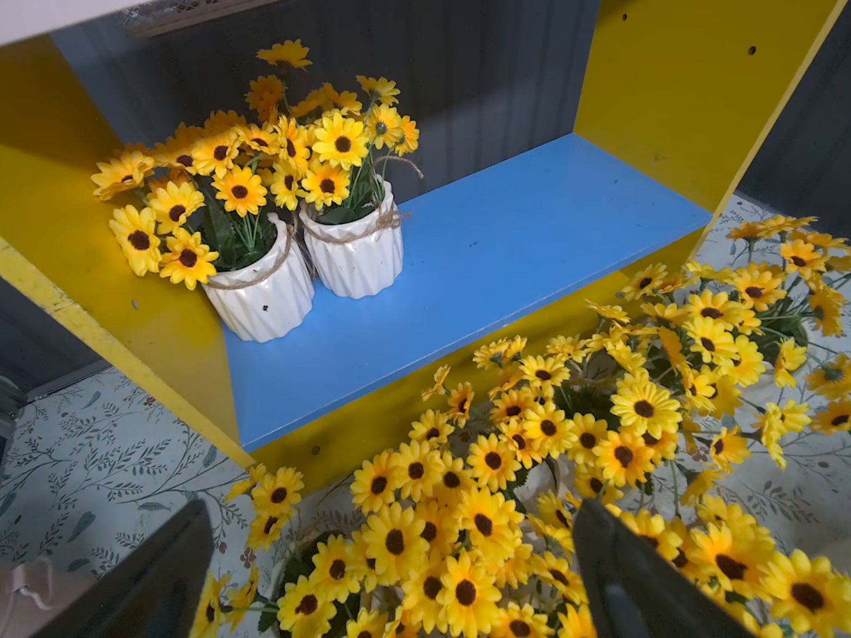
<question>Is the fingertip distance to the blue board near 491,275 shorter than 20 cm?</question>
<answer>nope</answer>
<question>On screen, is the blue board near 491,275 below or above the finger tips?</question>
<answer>above</answer>
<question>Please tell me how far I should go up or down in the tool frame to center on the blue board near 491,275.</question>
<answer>down by 4.8 cm</answer>
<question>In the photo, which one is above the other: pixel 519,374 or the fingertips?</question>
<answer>pixel 519,374</answer>
